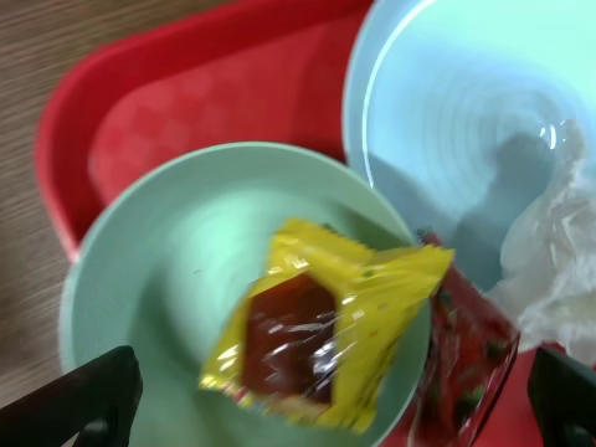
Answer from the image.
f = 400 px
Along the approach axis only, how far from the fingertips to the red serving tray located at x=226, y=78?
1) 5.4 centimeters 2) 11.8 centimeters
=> 2
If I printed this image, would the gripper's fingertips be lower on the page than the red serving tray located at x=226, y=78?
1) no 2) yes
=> 2
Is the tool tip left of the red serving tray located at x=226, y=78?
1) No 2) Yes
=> 1
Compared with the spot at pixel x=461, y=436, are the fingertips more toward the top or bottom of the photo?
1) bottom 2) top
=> 2
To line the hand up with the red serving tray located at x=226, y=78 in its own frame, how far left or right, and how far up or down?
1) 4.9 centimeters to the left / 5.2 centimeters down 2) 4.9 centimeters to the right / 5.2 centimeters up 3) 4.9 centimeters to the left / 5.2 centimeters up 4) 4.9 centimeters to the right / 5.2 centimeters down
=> 3
